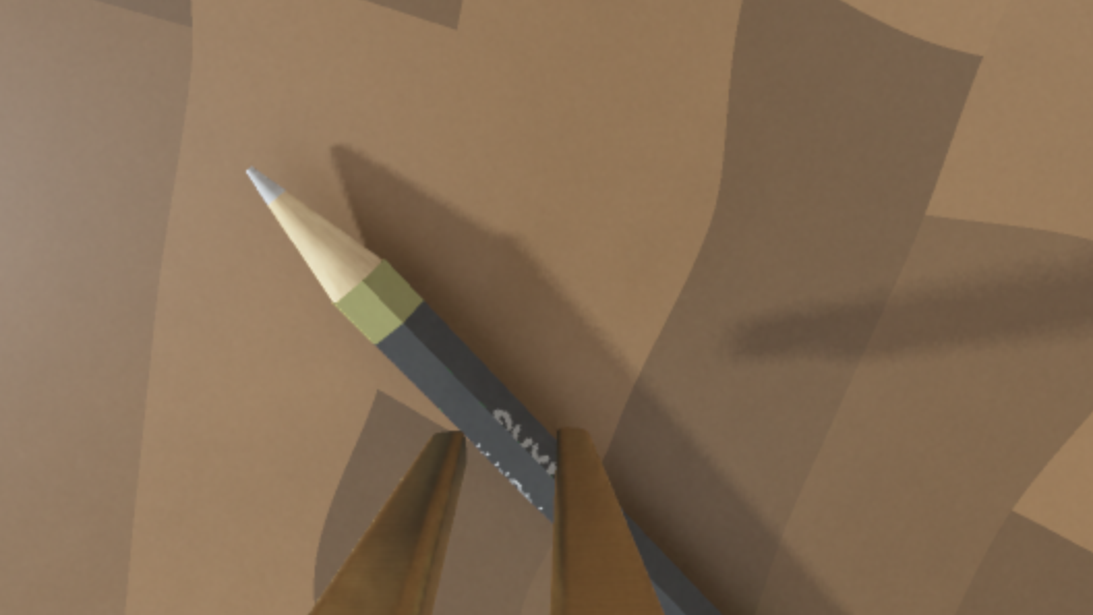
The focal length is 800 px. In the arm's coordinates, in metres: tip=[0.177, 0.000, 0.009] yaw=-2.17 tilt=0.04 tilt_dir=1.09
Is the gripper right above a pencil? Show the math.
Pencil: at (512, 437)
Spot straight below the gripper: (525, 380)
Offset right in the picture ≈ -0.002 m
Offset up in the picture ≈ -0.005 m
Picture right, in the arm's axes = (cos(yaw), sin(yaw)) = (cos(-2.17), sin(-2.17)) = (-0.564, -0.826)
Picture up, in the arm's axes = (-sin(yaw), cos(yaw)) = (0.826, -0.564)
Move = offset right * picture right + offset up * picture up = -0.002 * (-0.564, -0.826) + (-0.005) * (0.826, -0.564) = (-0.003, 0.004) m
Target = tip + move = (0.177, 0.000) + (-0.003, 0.004) = (0.174, 0.004) m
Length of the move = sqrt((-0.003)^2 + 0.004^2) = 0.005 m
Lined up (within 0.02 m)? 0.005 < 0.02, so yes
